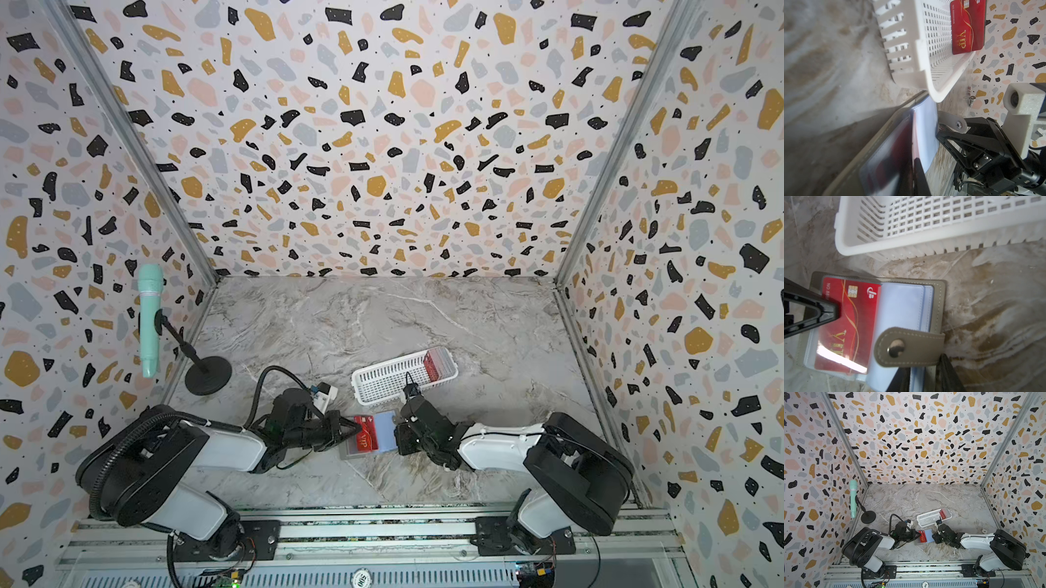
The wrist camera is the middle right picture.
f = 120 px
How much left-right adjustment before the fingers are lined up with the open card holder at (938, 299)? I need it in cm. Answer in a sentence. The arm's lateral step to align the jaws with the open card holder at (938, 299) is 1.1 cm right.
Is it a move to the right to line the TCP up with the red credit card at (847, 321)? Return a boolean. false
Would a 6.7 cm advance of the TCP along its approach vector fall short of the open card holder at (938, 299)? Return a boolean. false
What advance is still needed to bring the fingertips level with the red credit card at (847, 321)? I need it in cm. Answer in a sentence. The forward offset of the red credit card at (847, 321) from the gripper's fingertips along the approach axis is 3.1 cm.
